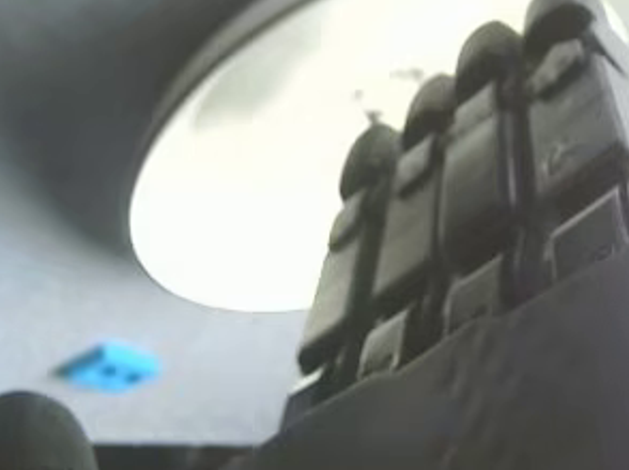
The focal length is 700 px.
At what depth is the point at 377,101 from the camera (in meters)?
0.25

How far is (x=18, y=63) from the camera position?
0.19 meters

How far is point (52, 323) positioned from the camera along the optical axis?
0.30 meters

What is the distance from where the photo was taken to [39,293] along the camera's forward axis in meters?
0.28

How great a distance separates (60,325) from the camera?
0.31m

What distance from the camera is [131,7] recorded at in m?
0.18

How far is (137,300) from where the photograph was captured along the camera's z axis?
0.32 metres

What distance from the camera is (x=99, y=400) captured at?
15.27 inches

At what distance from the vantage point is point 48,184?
23.0cm

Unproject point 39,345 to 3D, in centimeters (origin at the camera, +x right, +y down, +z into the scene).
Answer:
(-11.9, 4.8, 31.4)
